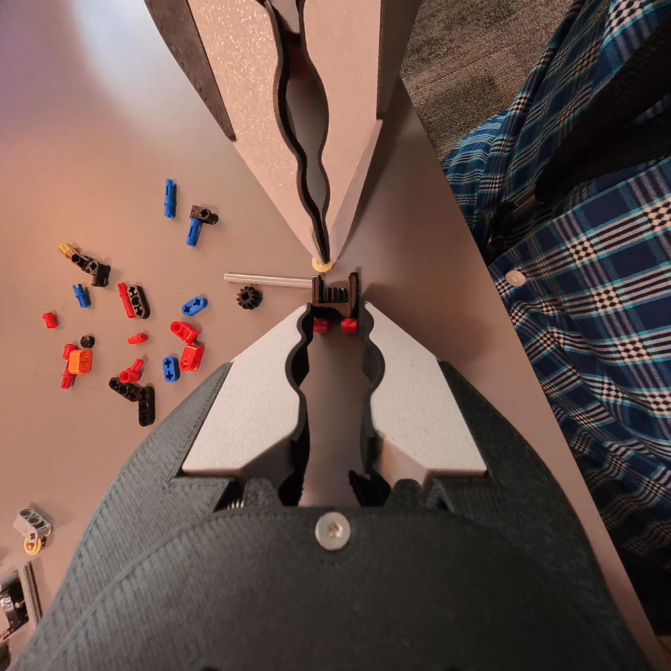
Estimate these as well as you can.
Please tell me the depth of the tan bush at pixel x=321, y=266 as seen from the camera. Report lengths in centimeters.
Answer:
15.9 cm
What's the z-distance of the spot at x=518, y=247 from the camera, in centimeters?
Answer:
14.4 cm
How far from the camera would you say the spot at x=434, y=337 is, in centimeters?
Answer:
14.8 cm
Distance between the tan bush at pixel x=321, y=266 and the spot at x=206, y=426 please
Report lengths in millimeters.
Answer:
110 mm
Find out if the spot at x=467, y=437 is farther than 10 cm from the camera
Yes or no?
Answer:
No
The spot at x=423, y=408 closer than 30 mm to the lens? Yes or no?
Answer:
No
